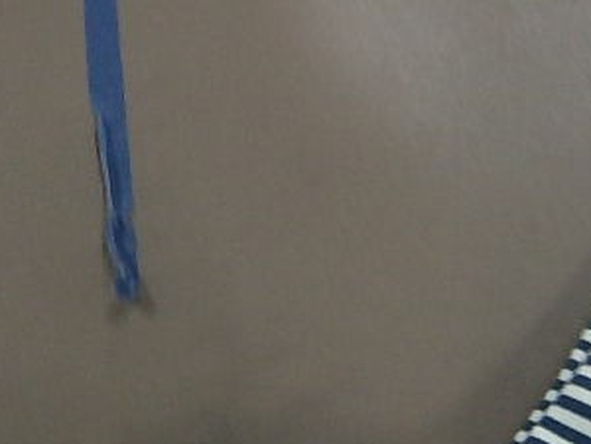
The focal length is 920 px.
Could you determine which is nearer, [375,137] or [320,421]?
[320,421]

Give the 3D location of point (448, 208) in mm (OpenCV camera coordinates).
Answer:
(40, -4, 239)

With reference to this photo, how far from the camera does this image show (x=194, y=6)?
26.7cm

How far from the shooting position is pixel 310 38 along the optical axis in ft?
0.859

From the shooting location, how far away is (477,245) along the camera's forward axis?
0.235 m

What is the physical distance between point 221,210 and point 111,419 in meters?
0.059

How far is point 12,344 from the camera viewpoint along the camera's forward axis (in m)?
0.229

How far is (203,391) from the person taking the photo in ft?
0.732

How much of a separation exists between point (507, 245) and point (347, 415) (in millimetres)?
59

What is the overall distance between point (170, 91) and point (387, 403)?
104 mm

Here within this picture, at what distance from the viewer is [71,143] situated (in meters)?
0.251

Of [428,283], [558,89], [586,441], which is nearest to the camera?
[586,441]

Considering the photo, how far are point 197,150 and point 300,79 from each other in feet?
0.117

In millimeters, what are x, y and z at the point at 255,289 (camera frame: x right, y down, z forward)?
(-10, 17, 233)

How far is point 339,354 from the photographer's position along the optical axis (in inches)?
8.87

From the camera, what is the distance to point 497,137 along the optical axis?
247 mm

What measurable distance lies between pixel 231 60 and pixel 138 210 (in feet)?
0.170

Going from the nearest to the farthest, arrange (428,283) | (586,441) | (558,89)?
(586,441) < (428,283) < (558,89)

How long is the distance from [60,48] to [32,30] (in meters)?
0.011

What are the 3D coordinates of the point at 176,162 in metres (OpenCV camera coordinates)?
(-0.032, -0.016, 0.247)

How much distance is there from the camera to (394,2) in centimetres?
26.6
